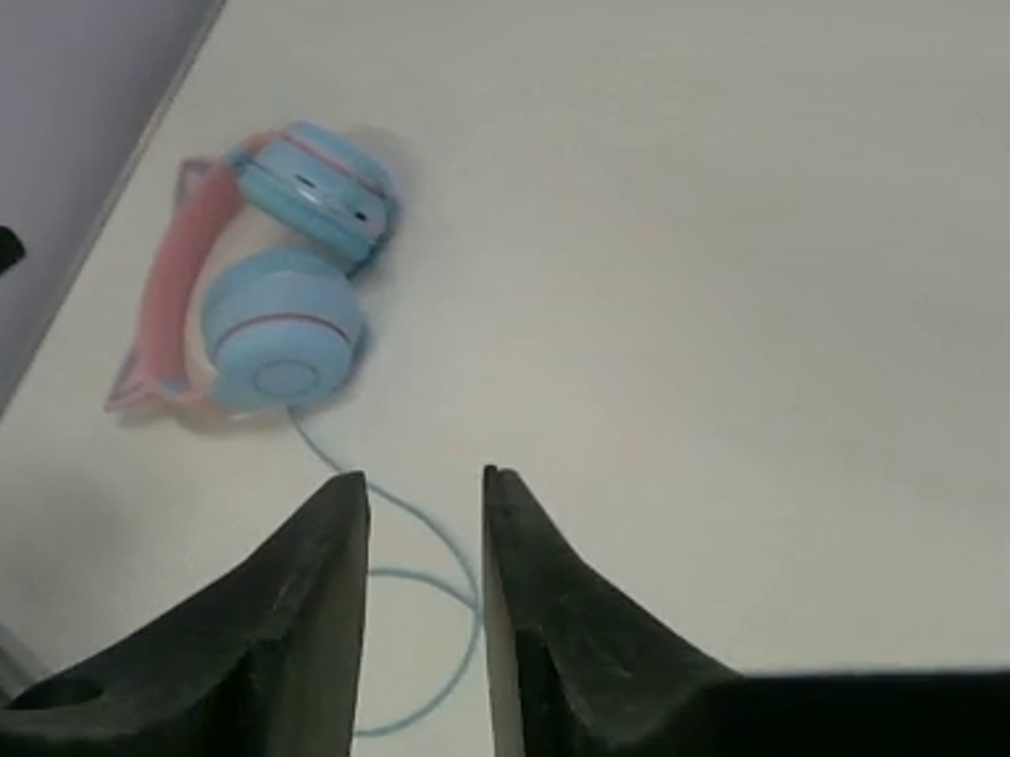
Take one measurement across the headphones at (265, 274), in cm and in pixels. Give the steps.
Physical size: about 15.3 cm
Edges: (223, 406), (313, 126)
Size in the image = sqrt((313 - 223)^2 + (406 - 126)^2) = 294 px
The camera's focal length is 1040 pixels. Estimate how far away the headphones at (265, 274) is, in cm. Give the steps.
Distance from the camera = focal length * physical size / size in the image = 1040 * 15.3 / 294 = 54.1 cm
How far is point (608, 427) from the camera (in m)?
0.465
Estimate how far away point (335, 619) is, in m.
0.124
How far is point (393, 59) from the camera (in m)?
0.636
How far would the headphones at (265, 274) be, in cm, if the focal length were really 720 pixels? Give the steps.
Distance from the camera = focal length * physical size / size in the image = 720 * 15.3 / 294 = 37.5 cm
